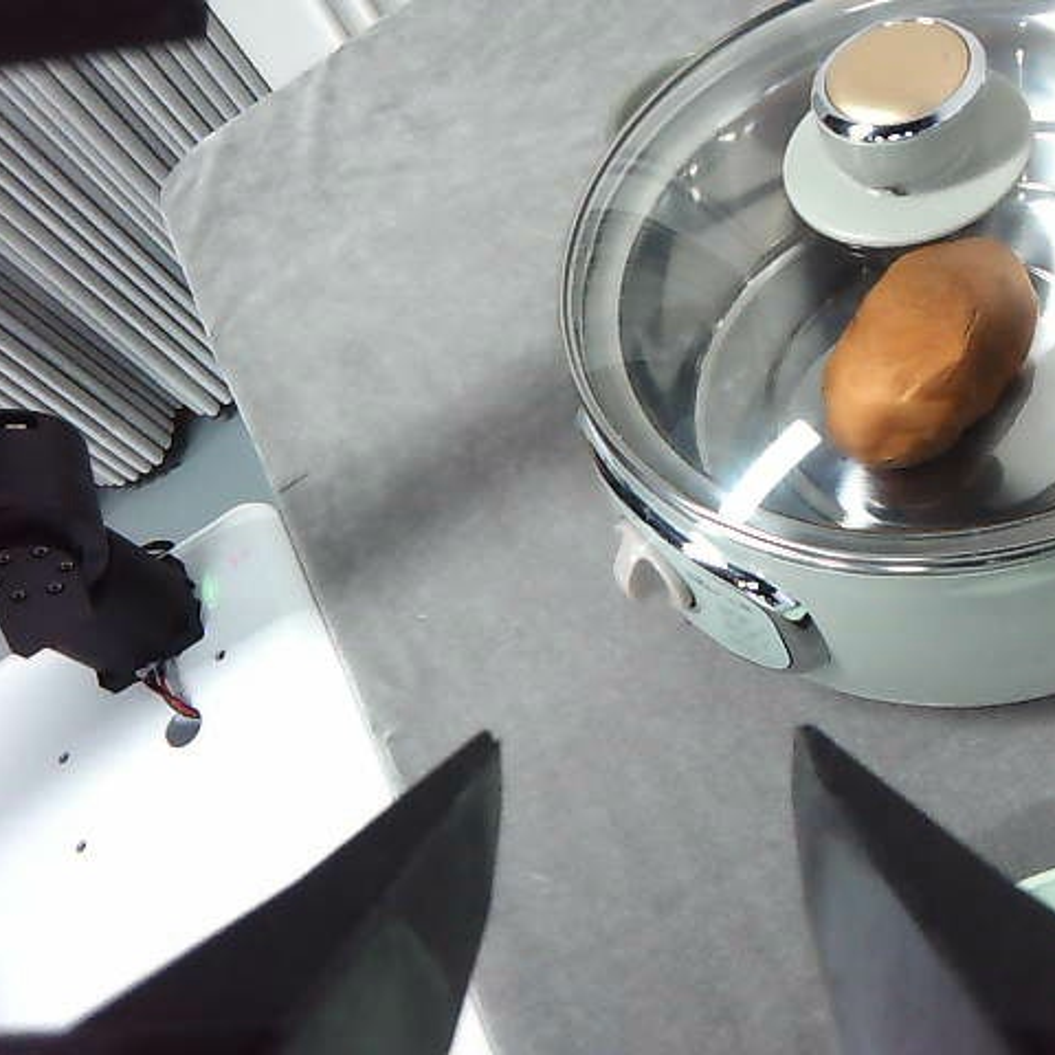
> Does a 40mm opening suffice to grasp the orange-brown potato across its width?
no
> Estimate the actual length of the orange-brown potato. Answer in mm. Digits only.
91
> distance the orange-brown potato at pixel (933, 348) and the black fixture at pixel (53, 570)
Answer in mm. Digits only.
360
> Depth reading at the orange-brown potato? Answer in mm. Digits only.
334
